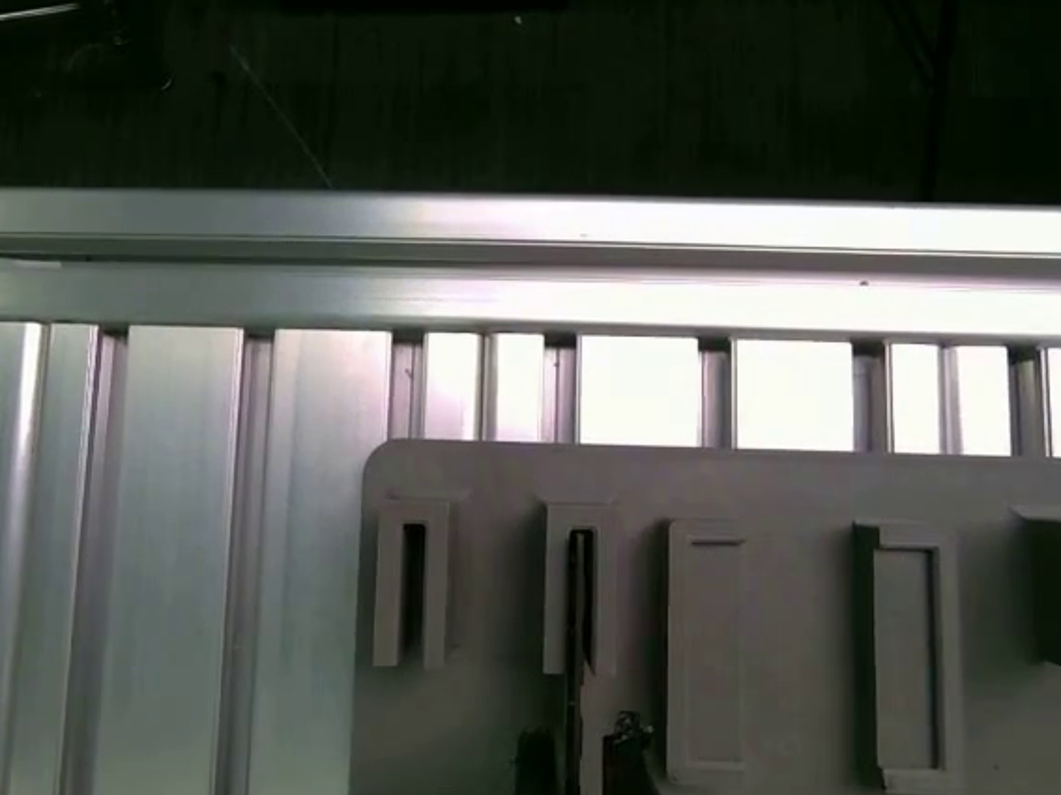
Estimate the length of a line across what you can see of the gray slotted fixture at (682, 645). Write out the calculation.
Physical size ≈ 16.6 cm
Edges: (359, 637), (1042, 655)
Size in pixels = √((1042 − 359)² + (655 − 637)²) = 683 px
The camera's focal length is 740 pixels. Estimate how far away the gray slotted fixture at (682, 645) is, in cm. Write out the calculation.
Depth = focal length × physical size ÷ size in pixels = 740 × 16.6 ÷ 683 = 18.0 cm
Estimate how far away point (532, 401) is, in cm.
18.8
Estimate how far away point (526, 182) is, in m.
0.97
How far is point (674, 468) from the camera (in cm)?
18.1
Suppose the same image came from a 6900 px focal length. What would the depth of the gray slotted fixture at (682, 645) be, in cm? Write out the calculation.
Depth = focal length × physical size ÷ size in pixels = 6900 × 16.6 ÷ 683 = 167.7 cm
